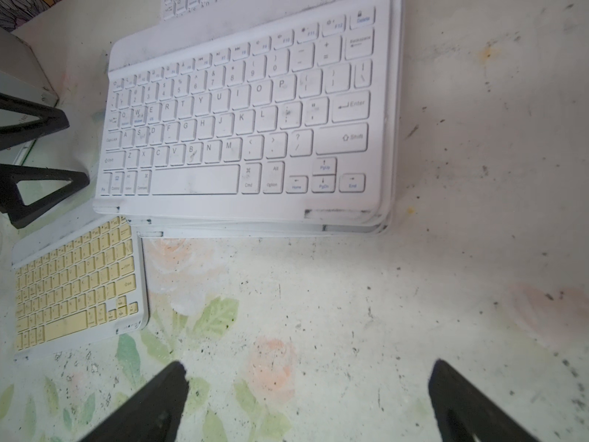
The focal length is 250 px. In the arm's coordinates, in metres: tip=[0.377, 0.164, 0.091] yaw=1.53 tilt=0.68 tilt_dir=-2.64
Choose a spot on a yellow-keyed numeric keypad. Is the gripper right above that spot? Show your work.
Yellow-keyed numeric keypad: at (75, 282)
Where the gripper would land: (354, 323)
Error right in the picture ≈ -0.331 m
Error up in the picture ≈ 0.013 m
Picture right, in the arm's axes = (cos(yaw), sin(yaw)) = (cos(1.53), sin(1.53)) = (0.041, 0.999)
Picture up, in the arm's axes = (-sin(yaw), cos(yaw)) = (-0.999, 0.041)
Move = error right · picture right + error up · picture up = -0.331 · (0.041, 0.999) + 0.013 · (-0.999, 0.041) = (-0.027, -0.330) m
New position = tip + move = (0.377, 0.164) + (-0.027, -0.330) = (0.350, -0.166) m
Length of the move = √((-0.027)² + (-0.330)²) = 0.331 m
Lined up (within 0.02 m)? 0.331 ≥ 0.02, so no
